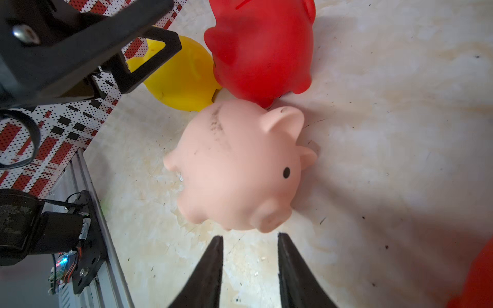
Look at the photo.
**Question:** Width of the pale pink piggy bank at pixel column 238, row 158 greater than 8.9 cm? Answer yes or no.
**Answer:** Yes

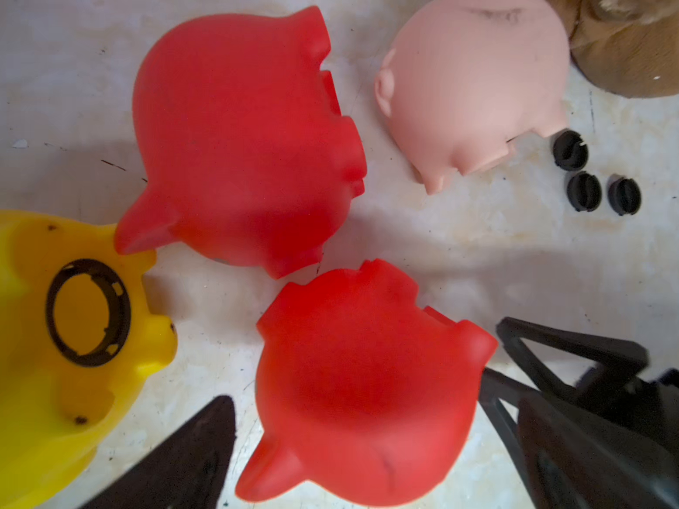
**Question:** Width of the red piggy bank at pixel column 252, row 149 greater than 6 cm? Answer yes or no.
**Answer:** Yes

